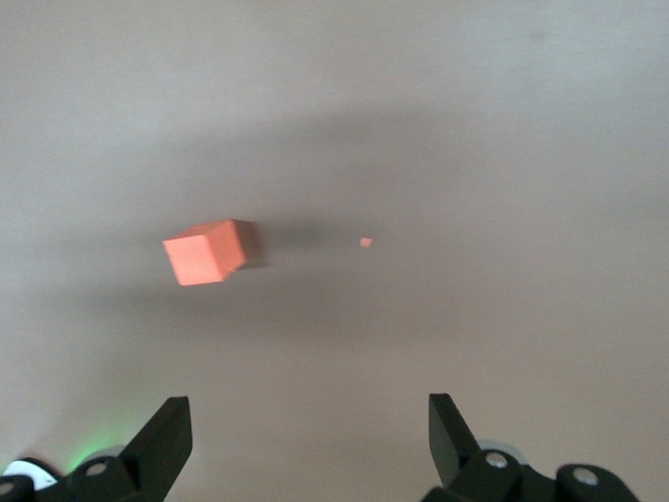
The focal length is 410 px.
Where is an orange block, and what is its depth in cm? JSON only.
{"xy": [205, 253], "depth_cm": 45.5}
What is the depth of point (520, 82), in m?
0.380
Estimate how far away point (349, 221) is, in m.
0.479
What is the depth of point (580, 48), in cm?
35.8
